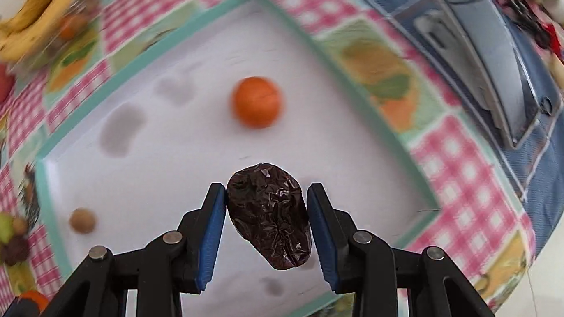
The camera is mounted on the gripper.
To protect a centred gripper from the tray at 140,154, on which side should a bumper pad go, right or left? Left.
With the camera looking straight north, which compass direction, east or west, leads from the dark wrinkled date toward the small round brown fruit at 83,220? West.
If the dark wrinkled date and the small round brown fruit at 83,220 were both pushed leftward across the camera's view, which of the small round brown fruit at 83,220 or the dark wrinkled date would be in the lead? The small round brown fruit.
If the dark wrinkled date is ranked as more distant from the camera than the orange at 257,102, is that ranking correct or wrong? Wrong.
